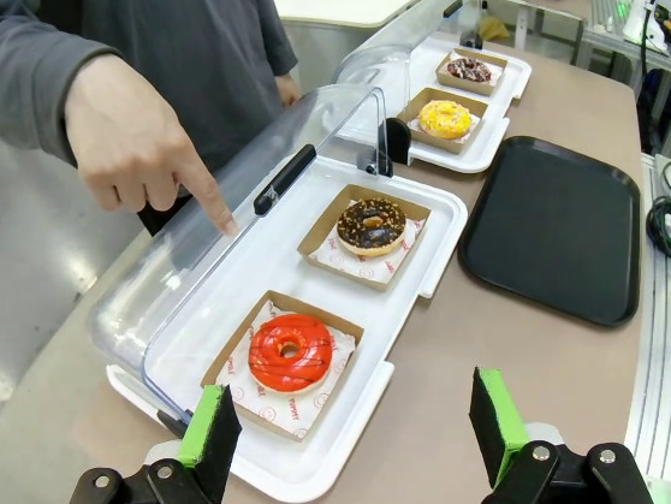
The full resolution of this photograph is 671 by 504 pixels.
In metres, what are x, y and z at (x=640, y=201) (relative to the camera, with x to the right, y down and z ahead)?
(0.513, -0.086, 0.605)

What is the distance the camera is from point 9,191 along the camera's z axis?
214.1 centimetres

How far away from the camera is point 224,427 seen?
0.413ft

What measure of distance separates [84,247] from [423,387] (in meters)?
1.835

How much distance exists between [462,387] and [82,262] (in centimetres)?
180.8

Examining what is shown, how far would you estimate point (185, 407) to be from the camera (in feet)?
1.503

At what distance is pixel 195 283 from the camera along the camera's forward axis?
0.339 meters

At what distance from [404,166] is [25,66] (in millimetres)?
563

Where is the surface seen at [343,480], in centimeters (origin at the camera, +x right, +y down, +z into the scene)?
(0.9, 23.0, 39.9)

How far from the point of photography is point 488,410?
0.119 meters

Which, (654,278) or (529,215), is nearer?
(529,215)

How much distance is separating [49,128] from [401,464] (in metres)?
0.449

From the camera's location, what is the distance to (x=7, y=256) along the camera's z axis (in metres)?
1.782

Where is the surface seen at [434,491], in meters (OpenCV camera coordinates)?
(0.100, 0.238, 0.383)

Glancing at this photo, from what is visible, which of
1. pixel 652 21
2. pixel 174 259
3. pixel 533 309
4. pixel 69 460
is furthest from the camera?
pixel 652 21

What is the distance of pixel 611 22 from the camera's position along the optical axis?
1.615 metres

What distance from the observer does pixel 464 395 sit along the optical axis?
0.447 m

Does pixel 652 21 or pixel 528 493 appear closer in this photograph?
pixel 528 493

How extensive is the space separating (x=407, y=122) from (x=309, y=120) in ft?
1.063

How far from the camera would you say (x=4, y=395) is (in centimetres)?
131.8

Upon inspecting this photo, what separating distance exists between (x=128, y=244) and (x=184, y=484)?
1.900 meters

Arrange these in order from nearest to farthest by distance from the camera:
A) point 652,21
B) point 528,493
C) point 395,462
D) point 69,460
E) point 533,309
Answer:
1. point 528,493
2. point 395,462
3. point 533,309
4. point 69,460
5. point 652,21

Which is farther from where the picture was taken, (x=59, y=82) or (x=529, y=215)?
(x=529, y=215)
